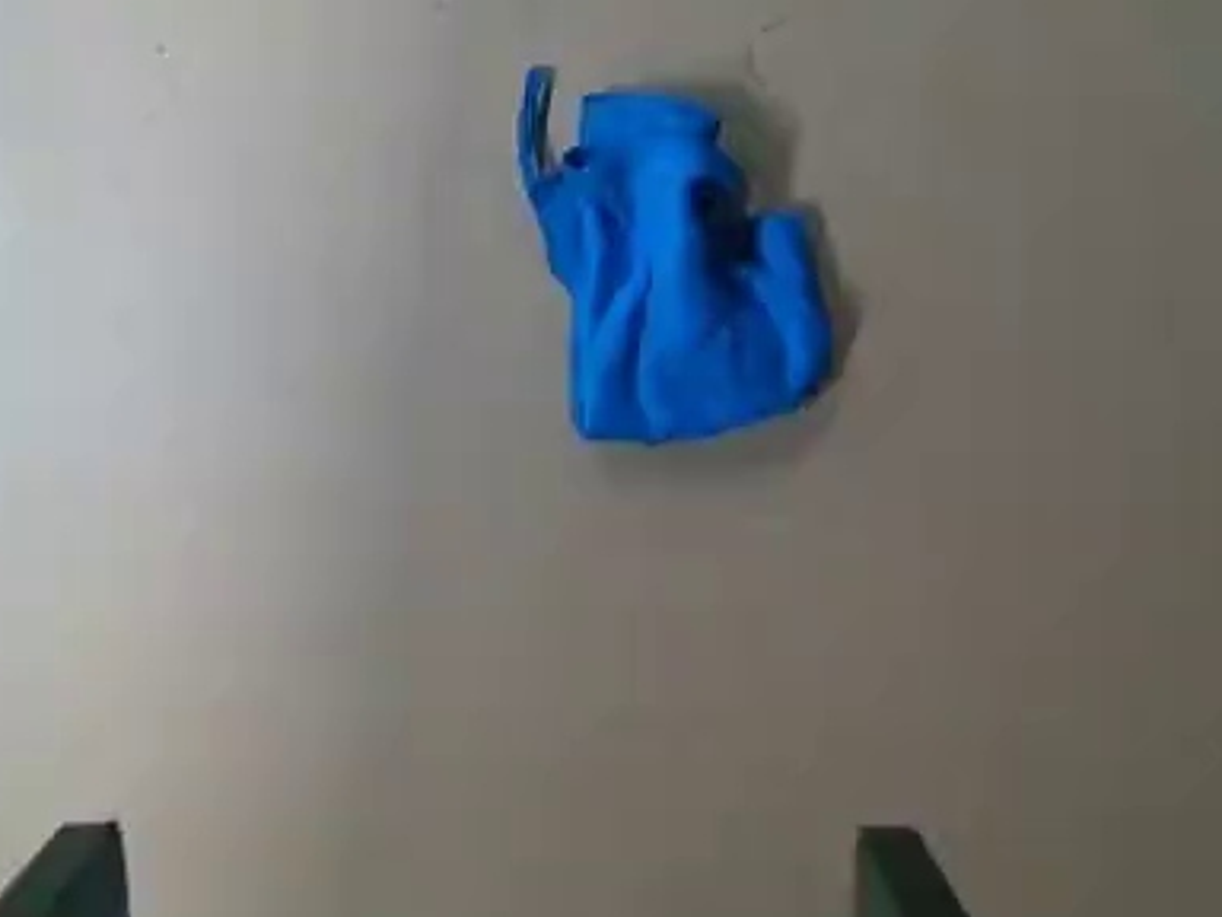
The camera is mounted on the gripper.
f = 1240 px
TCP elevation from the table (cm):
37.9
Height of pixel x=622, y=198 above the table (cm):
2.6
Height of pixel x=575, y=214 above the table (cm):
2.4
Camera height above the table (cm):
51.7
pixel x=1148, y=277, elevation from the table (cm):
0.0
